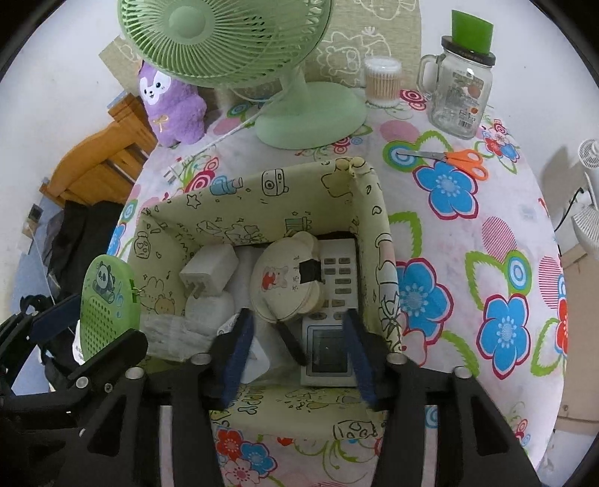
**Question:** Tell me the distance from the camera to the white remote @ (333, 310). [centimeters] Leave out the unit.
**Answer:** 17.2

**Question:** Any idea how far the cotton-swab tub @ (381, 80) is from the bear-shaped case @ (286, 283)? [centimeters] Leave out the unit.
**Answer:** 30.6

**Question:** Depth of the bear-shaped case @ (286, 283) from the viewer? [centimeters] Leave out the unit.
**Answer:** 18.3

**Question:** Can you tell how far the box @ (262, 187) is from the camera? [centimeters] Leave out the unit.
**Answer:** 14.9

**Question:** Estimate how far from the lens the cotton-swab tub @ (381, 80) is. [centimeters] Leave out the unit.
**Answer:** 24.1

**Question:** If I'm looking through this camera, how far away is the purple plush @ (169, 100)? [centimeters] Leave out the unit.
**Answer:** 27.6

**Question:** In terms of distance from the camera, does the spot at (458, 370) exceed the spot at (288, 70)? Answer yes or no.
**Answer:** no

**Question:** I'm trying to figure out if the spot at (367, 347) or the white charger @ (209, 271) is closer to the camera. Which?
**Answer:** spot at (367, 347)

